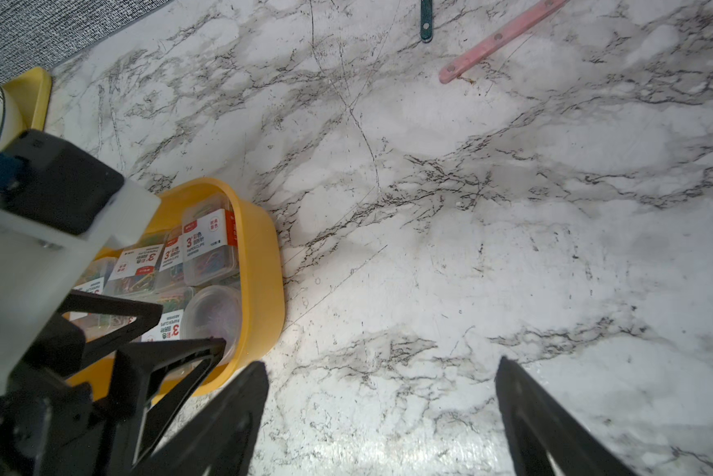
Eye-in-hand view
- What advance is still needed to bring the fingertips level with the white label at 137,261? (Unit: millimeters) Roughly is fine.
- Approximately 168 millimetres
- left or right of the gripper, the white label at 137,261?
- Left
